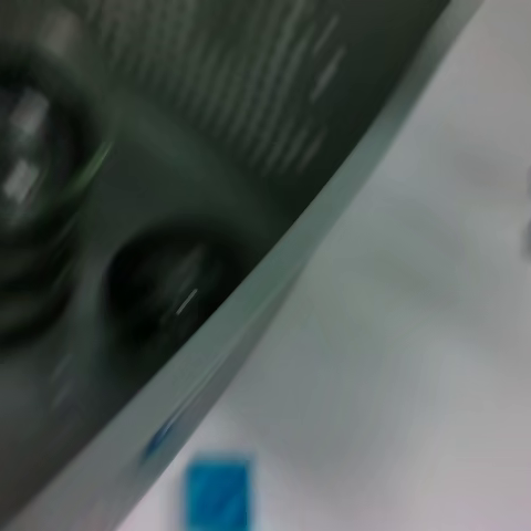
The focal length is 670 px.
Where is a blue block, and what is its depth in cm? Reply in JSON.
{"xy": [218, 493], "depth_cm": 32.0}
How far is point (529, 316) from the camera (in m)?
0.427
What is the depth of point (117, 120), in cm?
43.7
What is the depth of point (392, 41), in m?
0.325
